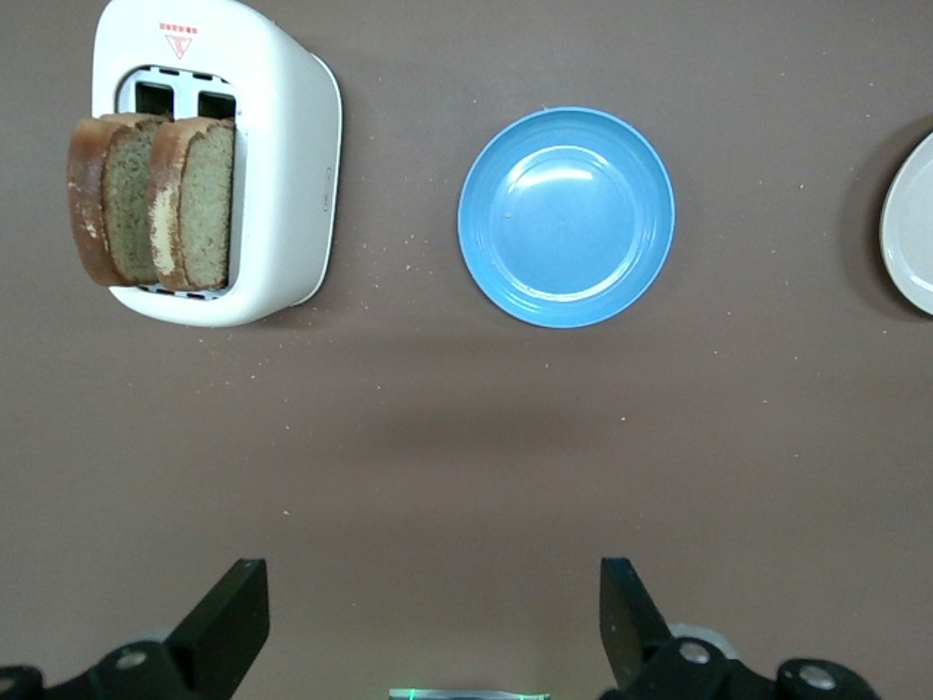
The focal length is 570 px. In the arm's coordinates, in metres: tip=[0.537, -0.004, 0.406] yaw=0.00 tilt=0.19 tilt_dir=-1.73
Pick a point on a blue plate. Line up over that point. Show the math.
Blue plate: at (564, 222)
Spot straight below the gripper: (473, 305)
Gap right in the image ≈ 0.088 m
Gap up in the image ≈ 0.080 m
Image right, in the arm's axes = (cos(yaw), sin(yaw)) = (cos(0.00), sin(0.00)) = (1.000, 0.000)
Image up, in the arm's axes = (-sin(yaw), cos(yaw)) = (0.000, 1.000)
Move = gap right × image right + gap up × image up = 0.088 × (1.000, 0.000) + 0.080 × (0.000, 1.000) = (0.088, 0.080) m
Goal = tip + move = (0.537, -0.004) + (0.088, 0.080) = (0.625, 0.076) m
Distance to move = √(0.088² + 0.080²) = 0.119 m
Lined up before moving (within 0.02 m)? 0.119 ≥ 0.02, so no
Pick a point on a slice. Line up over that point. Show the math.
Slice: at (193, 149)
Spot straight below the gripper: (473, 305)
Gap right in the image ≈ -0.154 m
Gap up in the image ≈ 0.134 m
Image right, in the arm's axes = (cos(yaw), sin(yaw)) = (cos(0.00), sin(0.00)) = (1.000, 0.000)
Image up, in the arm's axes = (-sin(yaw), cos(yaw)) = (0.000, 1.000)
Move = gap right × image right + gap up × image up = -0.154 × (1.000, 0.000) + 0.134 × (0.000, 1.000) = (-0.154, 0.134) m
Goal = tip + move = (0.537, -0.004) + (-0.154, 0.134) = (0.383, 0.130) m
Distance to move = √((-0.154)² + 0.134²) = 0.204 m
Lined up before moving (within 0.02 m)? 0.204 ≥ 0.02, so no
